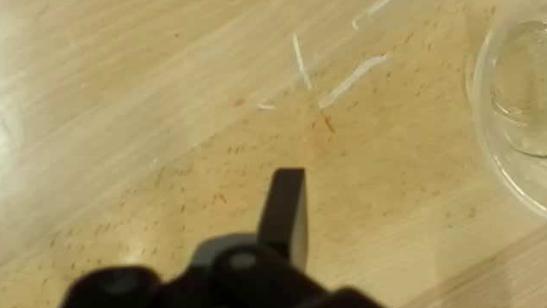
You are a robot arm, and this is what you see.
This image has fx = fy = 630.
> what depth is pixel <88, 225> at
Give it in metres.
0.346 metres
> what depth is pixel <261, 76> at
Give it in metres.
0.318 metres
> what depth is pixel <12, 5> at
Give it in metres.
0.327 metres
> what depth is pixel <422, 178> at
Give it in metres.
0.318 metres
> what depth is pixel <124, 192> at
Give it in metres.
0.340 metres
